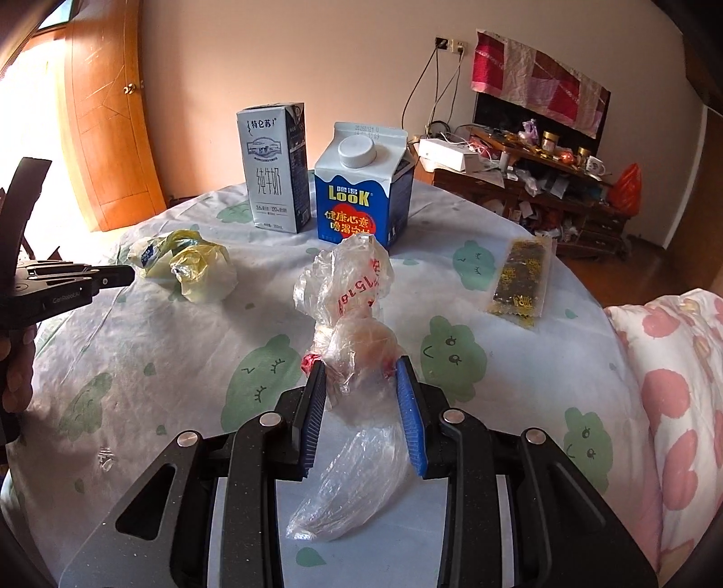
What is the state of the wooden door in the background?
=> It is open
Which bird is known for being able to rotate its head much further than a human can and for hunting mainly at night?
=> The owl
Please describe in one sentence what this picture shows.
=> A black gripper with blue pads reaches towards a crumpled clear plastic bag on a cloth-covered table that also holds two cartons, a dark flat packet and another crumpled bag, with a cluttered cabinet in the background.
From where this photo was taken, how far away is the tall milk carton seen at (x=276, y=168)?
=> 0.231 m
How far is point (x=523, y=263) away from point (x=172, y=107)?
=> 1.898 m
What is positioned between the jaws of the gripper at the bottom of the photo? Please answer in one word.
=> Bag
